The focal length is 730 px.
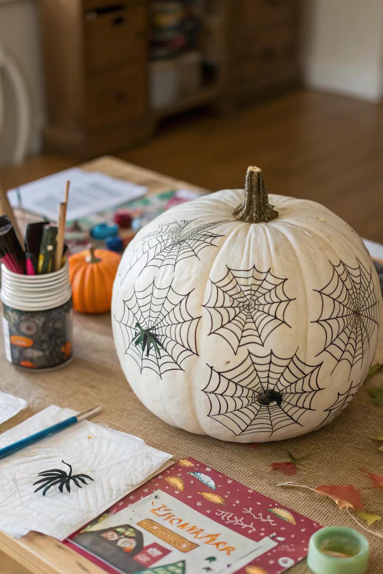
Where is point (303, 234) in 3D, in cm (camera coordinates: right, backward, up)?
(13, -86, 6)

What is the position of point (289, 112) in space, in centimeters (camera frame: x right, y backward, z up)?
(56, -416, 99)

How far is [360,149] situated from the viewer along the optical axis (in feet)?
12.0

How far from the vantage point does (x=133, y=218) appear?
149 centimetres

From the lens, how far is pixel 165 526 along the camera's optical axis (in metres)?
0.75

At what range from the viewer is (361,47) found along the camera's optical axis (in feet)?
14.5

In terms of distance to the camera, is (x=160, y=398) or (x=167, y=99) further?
(x=167, y=99)

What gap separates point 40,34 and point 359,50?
2.03m

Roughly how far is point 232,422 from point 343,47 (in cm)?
409

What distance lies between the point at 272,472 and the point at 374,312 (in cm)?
23

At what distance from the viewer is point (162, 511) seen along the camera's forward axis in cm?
77

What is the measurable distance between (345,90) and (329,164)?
1288 millimetres

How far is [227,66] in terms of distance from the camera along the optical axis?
4.00 meters

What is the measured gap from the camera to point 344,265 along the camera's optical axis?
2.78ft

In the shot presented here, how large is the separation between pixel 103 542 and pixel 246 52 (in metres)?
3.78

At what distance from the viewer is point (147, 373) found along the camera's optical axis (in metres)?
0.86

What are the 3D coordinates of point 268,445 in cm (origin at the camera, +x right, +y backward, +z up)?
(9, -90, -19)

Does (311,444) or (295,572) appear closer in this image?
(295,572)

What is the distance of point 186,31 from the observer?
3.88 meters

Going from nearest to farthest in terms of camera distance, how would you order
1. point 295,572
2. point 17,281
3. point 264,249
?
point 295,572 → point 264,249 → point 17,281

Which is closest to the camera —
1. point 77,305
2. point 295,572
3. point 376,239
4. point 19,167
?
point 295,572

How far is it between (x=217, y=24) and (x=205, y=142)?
655 millimetres

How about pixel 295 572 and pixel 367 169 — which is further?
pixel 367 169
